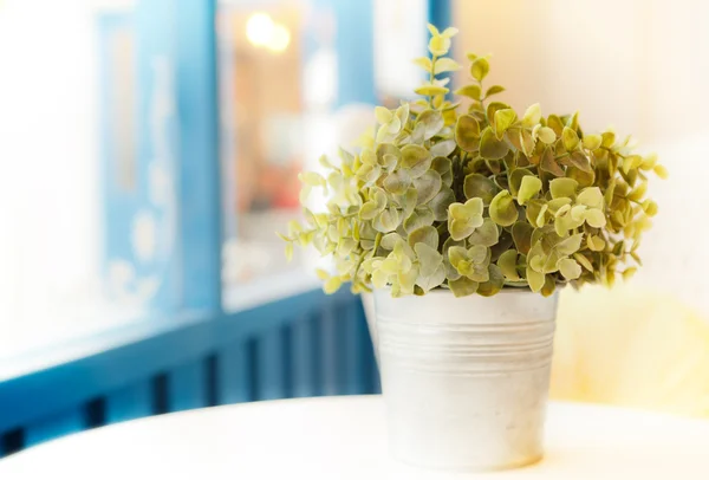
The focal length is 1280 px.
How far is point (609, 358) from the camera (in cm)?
124.6
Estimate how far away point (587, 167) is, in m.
0.853
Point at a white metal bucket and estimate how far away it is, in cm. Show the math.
Position in the image: (464, 376)
Edges: (448, 291), (481, 468)
Apparent span = √((481 − 448)² + (468 − 291)²) = 180 px
Real span ≈ 12.2 cm
Depth = focal length × real span / apparent span = 1280 × 12.2 / 180 = 86.8 cm
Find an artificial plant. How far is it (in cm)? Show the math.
Position in the image: (476, 196)
Edges: (303, 196), (664, 175)
Apparent span = √((664 − 303)² + (196 − 175)²) = 362 px
Real span ≈ 24.1 cm
Depth = focal length × real span / apparent span = 1280 × 24.1 / 362 = 85.2 cm
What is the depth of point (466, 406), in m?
0.862
